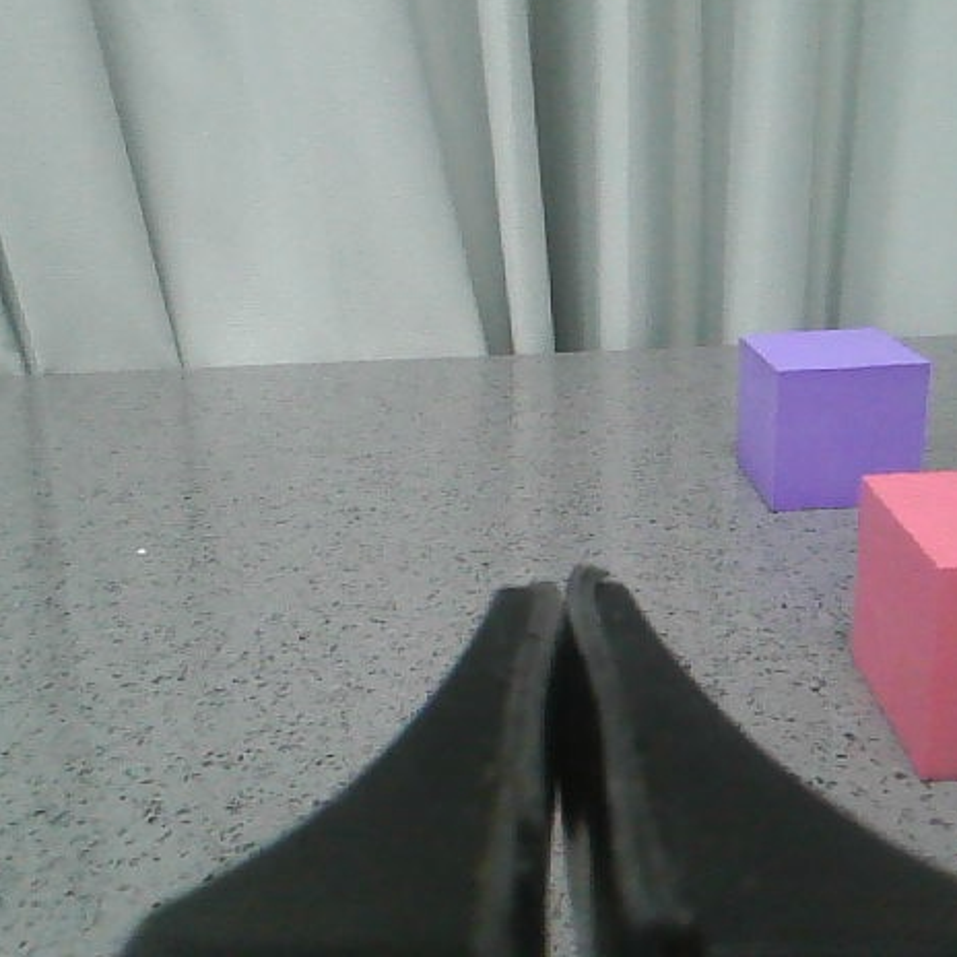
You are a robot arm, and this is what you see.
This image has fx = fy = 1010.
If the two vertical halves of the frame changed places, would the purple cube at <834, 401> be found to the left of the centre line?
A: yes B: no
A
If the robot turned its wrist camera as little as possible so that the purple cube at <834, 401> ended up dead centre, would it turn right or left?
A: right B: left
A
